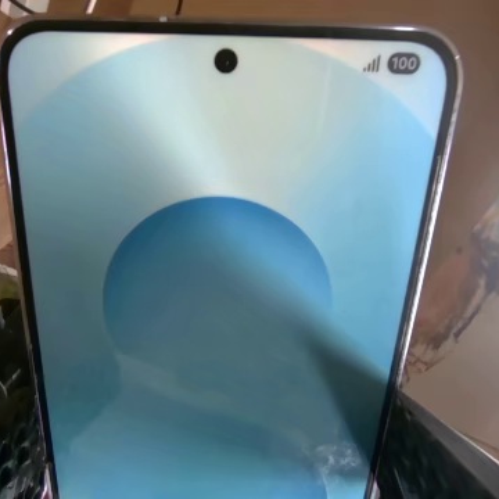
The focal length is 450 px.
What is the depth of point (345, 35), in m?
0.07
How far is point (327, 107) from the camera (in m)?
0.07
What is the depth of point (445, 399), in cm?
267.6
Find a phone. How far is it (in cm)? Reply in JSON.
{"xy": [226, 147], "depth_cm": 7.2}
